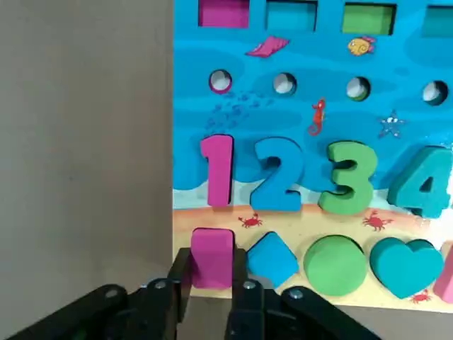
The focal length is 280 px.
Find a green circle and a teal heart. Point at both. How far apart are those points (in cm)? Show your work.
Green circle: pixel (334, 260), depth: about 14.9 cm
Teal heart: pixel (406, 268), depth: about 14.8 cm
Offset in the image plane: about 3.9 cm
Depth offset = 14.9 - 14.8 = 0.1 cm
Straight-line distance = sqrt(offset in the image plane^2 + depth offset^2) = sqrt(3.9^2 + 0.1^2) = 3.9 cm
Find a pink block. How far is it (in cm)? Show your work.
Location: (213, 244)
Edge pixels: (210, 287), (213, 229)
Size in pixels = sqrt((213 - 210)^2 + (287 - 229)^2) = 58 px
Actual size: about 3.3 cm
Depth = focal length * actual size / size in pixels = 280 * 3.3 / 58 = 15.9 cm
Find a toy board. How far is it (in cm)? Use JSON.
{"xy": [313, 105], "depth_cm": 13.8}
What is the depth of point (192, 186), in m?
0.148
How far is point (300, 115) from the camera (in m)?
0.139
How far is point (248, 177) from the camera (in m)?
0.146
